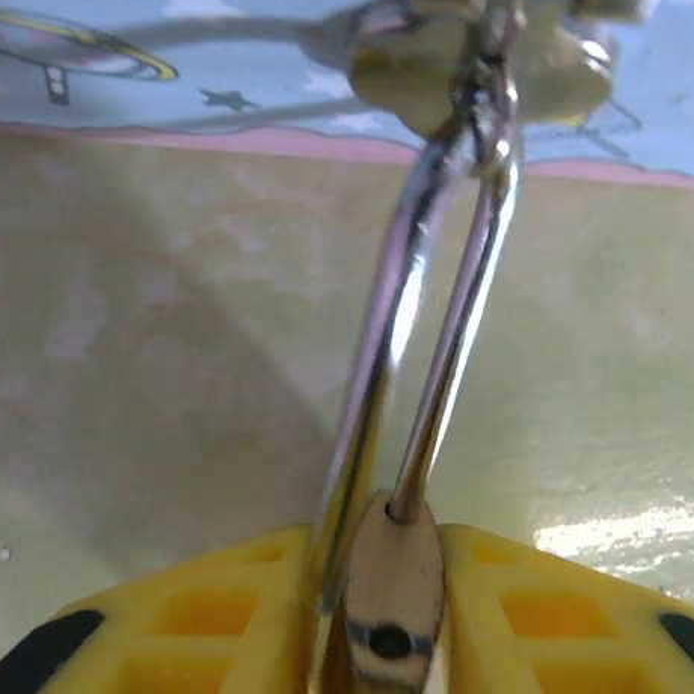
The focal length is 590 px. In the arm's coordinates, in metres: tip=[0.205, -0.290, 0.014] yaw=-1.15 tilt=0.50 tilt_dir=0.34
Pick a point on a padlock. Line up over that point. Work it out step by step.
Padlock: at (394, 596)
Spot straight below the gripper: (378, 516)
Offset right in the image ≈ 0.001 m
Offset up in the image ≈ -0.003 m
Image right, in the arm's axes = (cos(yaw), sin(yaw)) = (cos(-1.15), sin(-1.15)) = (0.408, -0.913)
Image up, in the arm's axes = (-sin(yaw), cos(yaw)) = (0.913, 0.408)
Move = offset right × image right + offset up × image up = 0.001 × (0.408, -0.913) + (-0.003) × (0.913, 0.408) = (-0.002, -0.002) m
Target = tip + move = (0.205, -0.290) + (-0.002, -0.002) = (0.203, -0.292) m
Length of the move = √((-0.002)² + (-0.002)²) = 0.003 m
Already lined up (within 0.02 m)? 0.003 < 0.02, so yes
